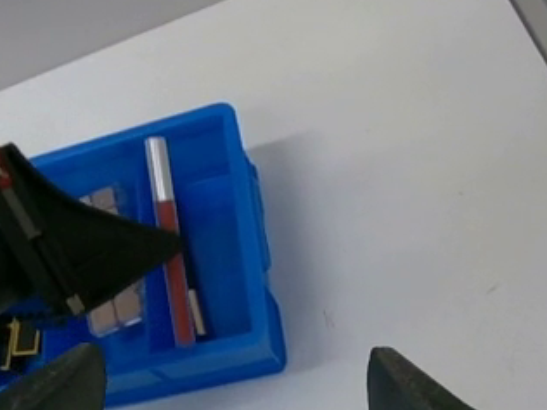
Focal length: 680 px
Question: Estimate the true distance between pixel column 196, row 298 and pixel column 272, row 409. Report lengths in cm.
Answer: 10.6cm

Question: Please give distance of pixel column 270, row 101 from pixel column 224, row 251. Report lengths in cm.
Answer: 15.2cm

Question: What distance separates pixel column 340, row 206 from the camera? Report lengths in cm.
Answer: 55.5cm

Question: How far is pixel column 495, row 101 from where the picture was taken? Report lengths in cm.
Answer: 56.8cm

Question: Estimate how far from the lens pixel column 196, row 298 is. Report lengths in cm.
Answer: 53.1cm

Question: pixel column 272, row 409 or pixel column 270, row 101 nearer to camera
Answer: pixel column 272, row 409

